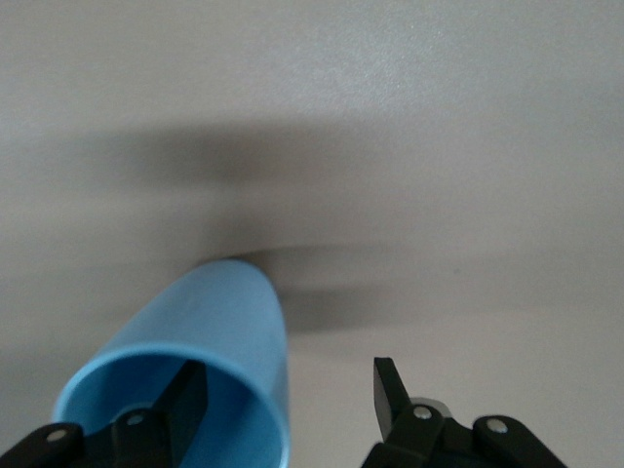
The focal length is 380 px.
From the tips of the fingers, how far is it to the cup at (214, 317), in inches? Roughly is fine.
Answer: 2
